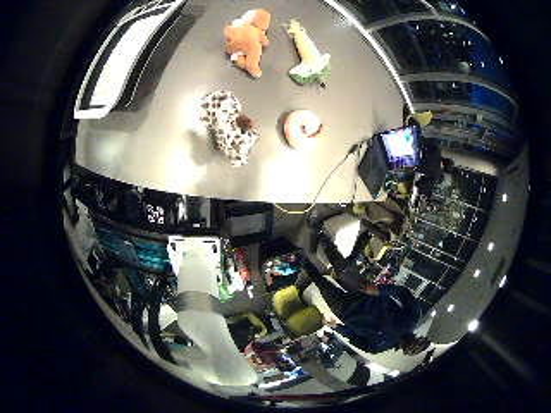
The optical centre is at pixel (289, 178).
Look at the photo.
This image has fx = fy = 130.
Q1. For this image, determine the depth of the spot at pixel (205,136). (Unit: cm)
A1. Estimated at 27.3 centimeters.

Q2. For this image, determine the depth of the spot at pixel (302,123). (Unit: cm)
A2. Estimated at 36.3 centimeters.

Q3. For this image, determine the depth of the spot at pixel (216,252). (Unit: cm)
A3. Estimated at 26.9 centimeters.

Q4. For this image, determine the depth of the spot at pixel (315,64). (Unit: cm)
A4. Estimated at 30.9 centimeters.

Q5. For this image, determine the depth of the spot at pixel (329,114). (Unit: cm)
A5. Estimated at 44.8 centimeters.

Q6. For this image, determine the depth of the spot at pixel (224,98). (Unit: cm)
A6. Estimated at 21.2 centimeters.

